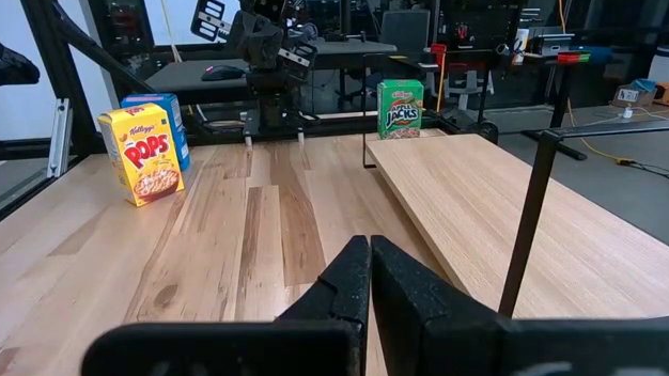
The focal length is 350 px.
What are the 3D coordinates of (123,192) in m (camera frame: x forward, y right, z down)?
(0.526, -0.320, 0.007)

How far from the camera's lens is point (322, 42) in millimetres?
1289

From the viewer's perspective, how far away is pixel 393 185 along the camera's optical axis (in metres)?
0.43

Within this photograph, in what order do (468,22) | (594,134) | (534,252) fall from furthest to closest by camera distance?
(468,22) → (534,252) → (594,134)

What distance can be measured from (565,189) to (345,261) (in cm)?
40.9

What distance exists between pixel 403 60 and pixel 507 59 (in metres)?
0.76

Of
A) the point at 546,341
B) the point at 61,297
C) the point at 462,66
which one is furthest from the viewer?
the point at 462,66

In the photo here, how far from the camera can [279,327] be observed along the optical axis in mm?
36

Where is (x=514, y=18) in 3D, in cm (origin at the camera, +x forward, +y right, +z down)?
(229.4, 120.4, -113.3)

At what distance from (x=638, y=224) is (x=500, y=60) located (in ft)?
4.41

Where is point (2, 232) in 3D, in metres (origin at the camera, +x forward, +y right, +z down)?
(0.430, -0.410, 0.055)

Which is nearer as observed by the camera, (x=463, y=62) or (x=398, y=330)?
(x=398, y=330)

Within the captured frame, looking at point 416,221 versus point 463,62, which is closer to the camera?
point 416,221

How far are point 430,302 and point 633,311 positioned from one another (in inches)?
10.13

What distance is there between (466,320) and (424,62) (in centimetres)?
271.2

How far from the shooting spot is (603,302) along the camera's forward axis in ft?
0.79

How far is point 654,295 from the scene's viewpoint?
244mm

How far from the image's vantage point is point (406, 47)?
3372mm

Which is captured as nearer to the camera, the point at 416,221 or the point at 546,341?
the point at 546,341

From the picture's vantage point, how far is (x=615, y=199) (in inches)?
91.98

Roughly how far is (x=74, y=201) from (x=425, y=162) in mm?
508

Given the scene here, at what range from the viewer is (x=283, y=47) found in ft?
1.79

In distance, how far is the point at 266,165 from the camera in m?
0.61
